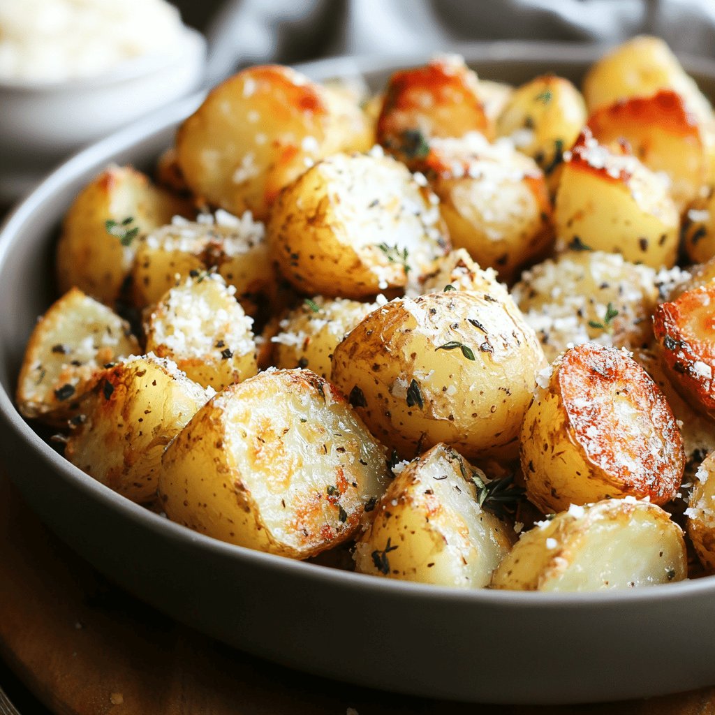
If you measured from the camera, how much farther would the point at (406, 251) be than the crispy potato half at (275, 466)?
approximately 51 millimetres

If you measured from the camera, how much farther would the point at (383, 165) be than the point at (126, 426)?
approximately 46 millimetres

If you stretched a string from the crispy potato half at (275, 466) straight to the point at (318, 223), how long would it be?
approximately 68 millimetres

